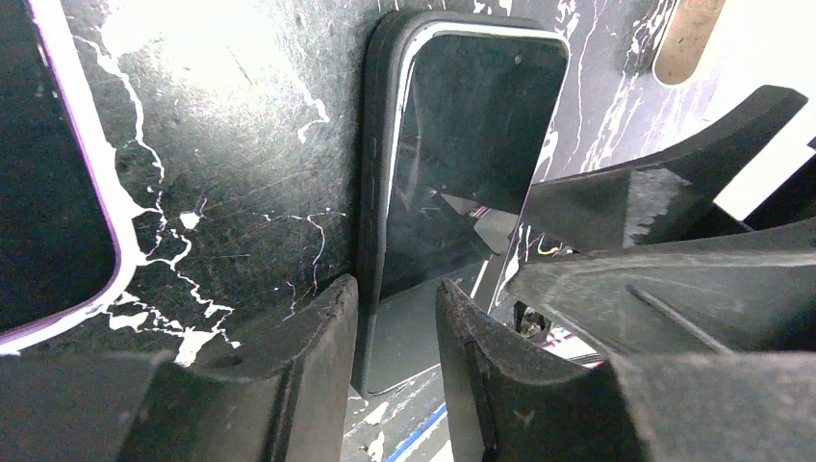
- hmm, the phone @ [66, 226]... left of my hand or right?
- left
